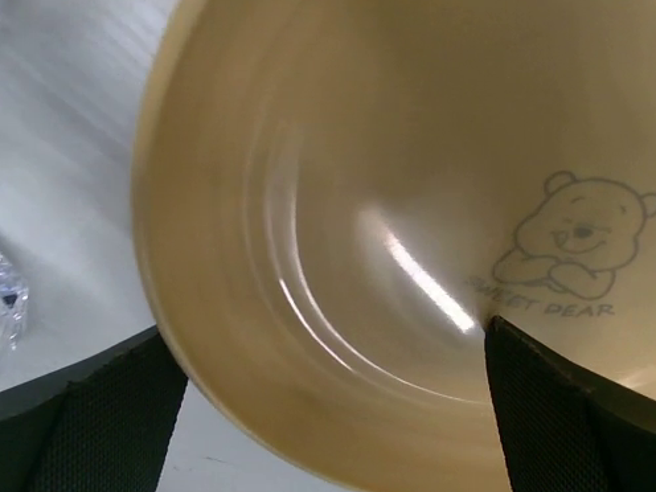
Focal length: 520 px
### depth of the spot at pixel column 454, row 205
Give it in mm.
126 millimeters

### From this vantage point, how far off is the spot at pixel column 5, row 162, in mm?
132 millimeters

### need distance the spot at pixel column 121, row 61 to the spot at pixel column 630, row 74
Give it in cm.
11 centimeters

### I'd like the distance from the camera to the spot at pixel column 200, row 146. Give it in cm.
11 centimeters

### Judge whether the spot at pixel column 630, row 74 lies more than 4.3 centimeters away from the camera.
yes

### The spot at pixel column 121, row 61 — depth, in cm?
11 centimeters

